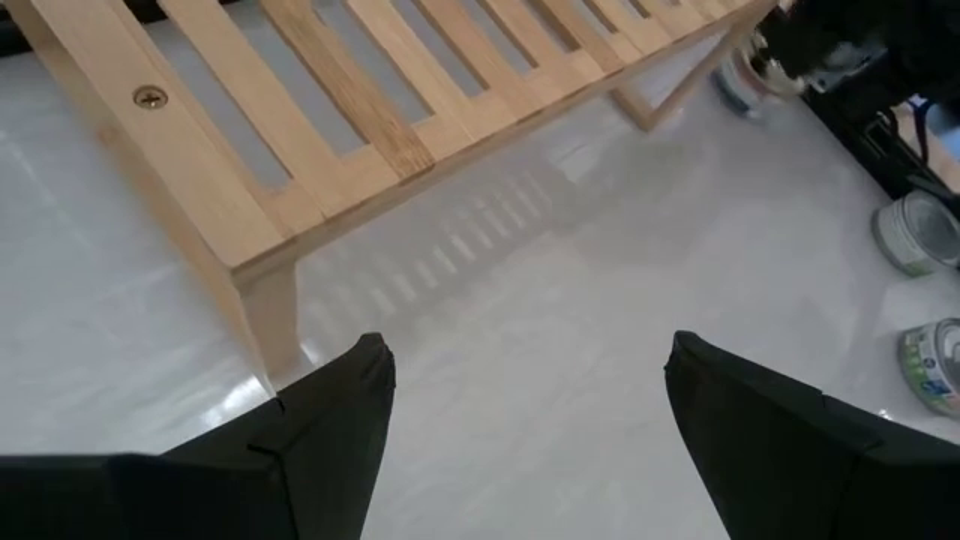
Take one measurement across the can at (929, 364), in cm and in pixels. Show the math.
Actual size ≈ 7.4 cm
Endpoints: (929, 324), (929, 407)
Apparent size = 407 − 324 = 83 px
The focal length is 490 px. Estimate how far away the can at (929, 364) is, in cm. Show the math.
Distance from the camera = focal length × actual size ÷ apparent size = 490 × 7.4 ÷ 83 = 43.7 cm
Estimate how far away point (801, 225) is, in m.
0.482
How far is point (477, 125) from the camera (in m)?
0.176
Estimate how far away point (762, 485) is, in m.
0.074
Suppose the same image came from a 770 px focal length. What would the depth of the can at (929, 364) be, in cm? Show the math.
Distance from the camera = focal length × actual size ÷ apparent size = 770 × 7.4 ÷ 83 = 68.7 cm
